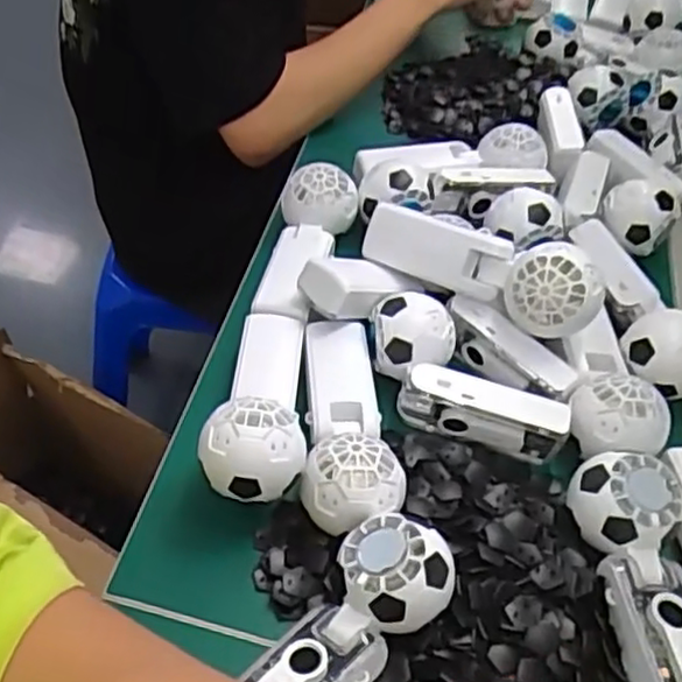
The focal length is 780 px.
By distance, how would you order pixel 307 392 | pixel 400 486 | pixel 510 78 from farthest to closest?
1. pixel 510 78
2. pixel 307 392
3. pixel 400 486

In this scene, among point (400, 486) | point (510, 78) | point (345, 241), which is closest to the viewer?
point (400, 486)

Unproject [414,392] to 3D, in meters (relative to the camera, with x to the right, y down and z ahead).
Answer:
(0.049, 0.035, 0.537)

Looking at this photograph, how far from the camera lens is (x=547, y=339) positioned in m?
0.566

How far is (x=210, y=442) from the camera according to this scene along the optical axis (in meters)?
0.451

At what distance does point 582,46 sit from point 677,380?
47.4 centimetres

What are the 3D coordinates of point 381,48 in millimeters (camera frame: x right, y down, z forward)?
(38, -289, 820)

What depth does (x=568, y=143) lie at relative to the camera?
76.4 cm

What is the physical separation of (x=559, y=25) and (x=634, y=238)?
1.053ft

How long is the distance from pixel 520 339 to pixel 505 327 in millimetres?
14

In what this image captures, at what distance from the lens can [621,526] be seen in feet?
1.528

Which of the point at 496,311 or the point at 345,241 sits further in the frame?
the point at 345,241

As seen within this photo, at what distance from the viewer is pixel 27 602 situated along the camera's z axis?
0.317 m

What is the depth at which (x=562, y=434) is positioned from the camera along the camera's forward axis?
1.725ft

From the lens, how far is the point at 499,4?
88.1 centimetres

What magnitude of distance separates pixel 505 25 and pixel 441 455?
2.019 feet

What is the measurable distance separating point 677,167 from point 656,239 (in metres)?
0.093

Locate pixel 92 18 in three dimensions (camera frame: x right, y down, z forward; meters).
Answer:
(-0.259, -0.334, 0.824)

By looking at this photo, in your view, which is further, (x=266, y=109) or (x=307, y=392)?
(x=266, y=109)

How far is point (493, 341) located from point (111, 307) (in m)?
0.664

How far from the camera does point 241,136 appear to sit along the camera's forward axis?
2.498 ft

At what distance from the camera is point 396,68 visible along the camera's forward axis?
91.7 cm

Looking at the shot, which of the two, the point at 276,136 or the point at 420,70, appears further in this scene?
the point at 420,70
